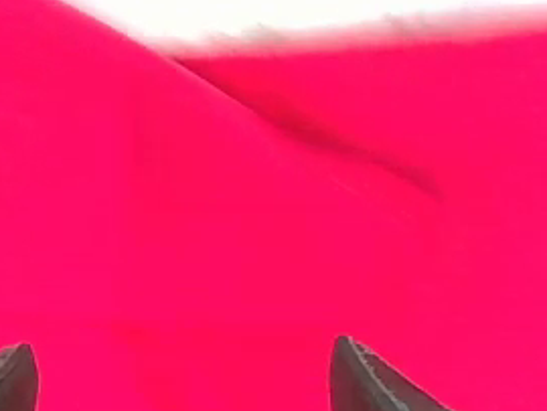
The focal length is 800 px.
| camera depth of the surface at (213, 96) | 26 centimeters |
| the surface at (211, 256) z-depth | 26 centimeters |
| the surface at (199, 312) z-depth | 27 centimeters |
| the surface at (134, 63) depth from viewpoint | 26 centimeters |
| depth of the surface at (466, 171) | 28 centimeters |
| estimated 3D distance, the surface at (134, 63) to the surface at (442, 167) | 11 centimeters |
